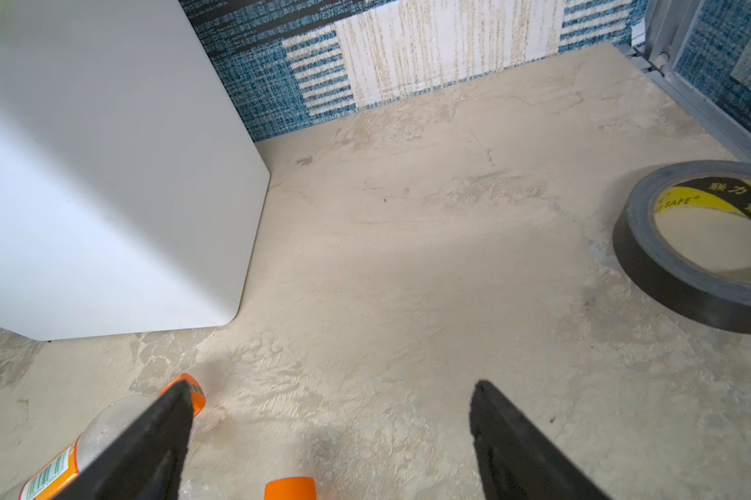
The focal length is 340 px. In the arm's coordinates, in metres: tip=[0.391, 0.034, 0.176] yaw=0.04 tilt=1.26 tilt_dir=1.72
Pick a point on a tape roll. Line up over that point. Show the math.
Tape roll: pixel (703, 304)
Where the gripper would land: (413, 491)
Offset right in the picture ~ 0.186 m
Offset up in the picture ~ 0.071 m
Picture right, in the arm's axes = (cos(yaw), sin(yaw)) = (cos(0.04), sin(0.04)) = (0.999, 0.040)
Picture up, in the arm's axes = (-sin(yaw), cos(yaw)) = (-0.040, 0.999)
Move = offset right * picture right + offset up * picture up = 0.186 * (0.999, 0.040) + 0.071 * (-0.040, 0.999) = (0.183, 0.078) m
Goal = tip + move = (0.391, 0.034) + (0.183, 0.078) = (0.574, 0.112) m
Length of the move = sqrt(0.183**2 + 0.078**2) = 0.199 m
Lined up before moving (within 0.02 m)? 0.199 >= 0.02, so no
